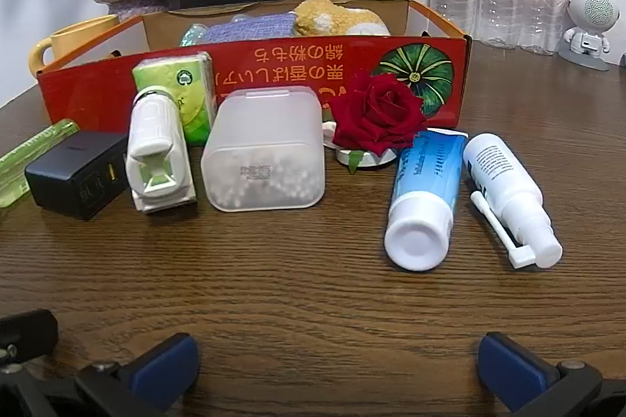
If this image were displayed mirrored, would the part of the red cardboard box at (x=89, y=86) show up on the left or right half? right
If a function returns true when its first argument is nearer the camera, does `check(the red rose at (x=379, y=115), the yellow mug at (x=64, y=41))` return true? yes
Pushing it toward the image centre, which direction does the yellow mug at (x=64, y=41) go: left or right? right
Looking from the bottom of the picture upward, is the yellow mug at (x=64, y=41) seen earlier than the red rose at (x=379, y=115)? no
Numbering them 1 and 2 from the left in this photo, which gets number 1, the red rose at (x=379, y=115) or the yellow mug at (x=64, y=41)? the yellow mug
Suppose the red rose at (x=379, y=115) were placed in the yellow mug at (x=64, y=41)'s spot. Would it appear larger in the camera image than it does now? no
